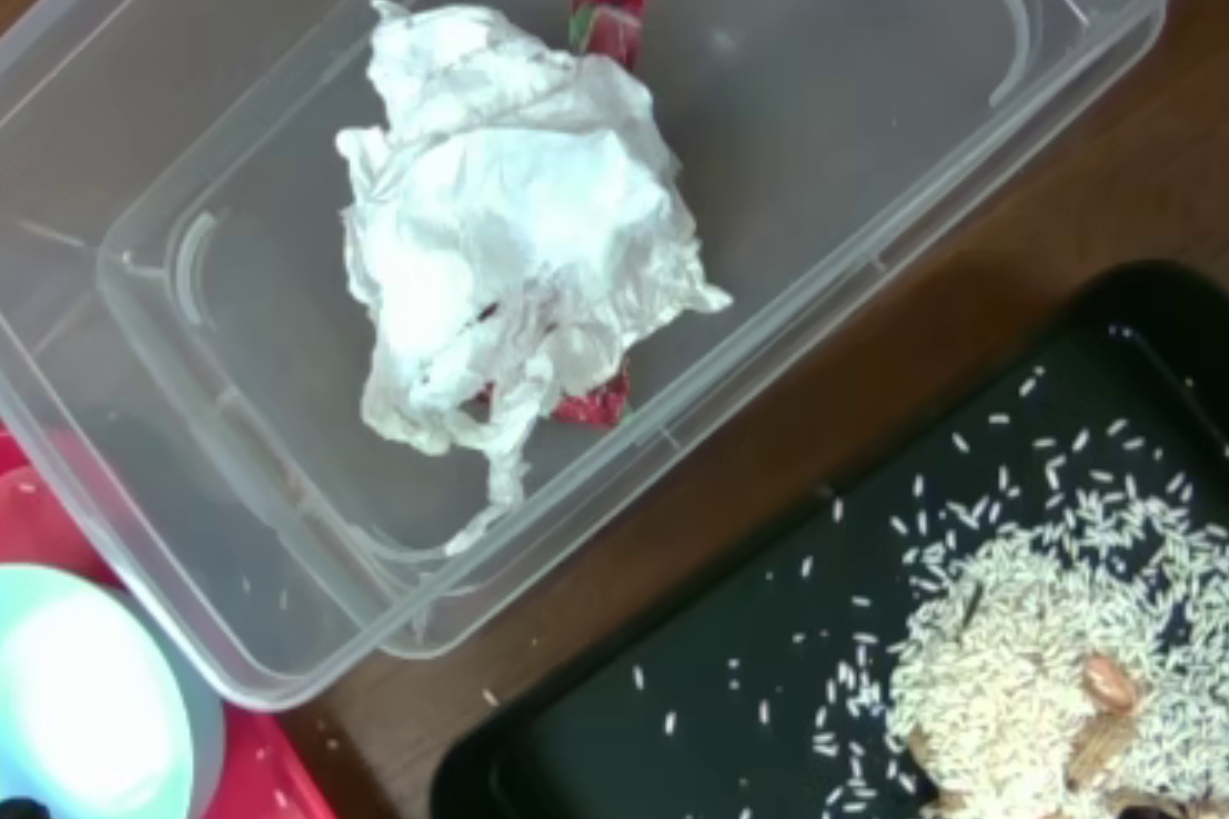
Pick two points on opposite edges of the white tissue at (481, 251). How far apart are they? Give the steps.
Real size ≈ 10.0 cm
Endpoints: (361, 298), (675, 177)
Apparent size = √((675 - 361)² + (298 - 177)²) = 337 px
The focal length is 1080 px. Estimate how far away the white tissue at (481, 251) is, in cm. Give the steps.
Depth = focal length × real size / apparent size = 1080 × 10.0 / 337 = 32.0 cm
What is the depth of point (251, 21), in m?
0.338
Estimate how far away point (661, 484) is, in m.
0.353
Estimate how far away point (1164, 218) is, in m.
0.332
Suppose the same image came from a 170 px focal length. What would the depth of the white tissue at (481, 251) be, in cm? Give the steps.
Depth = focal length × real size / apparent size = 170 × 10.0 / 337 = 5.0 cm
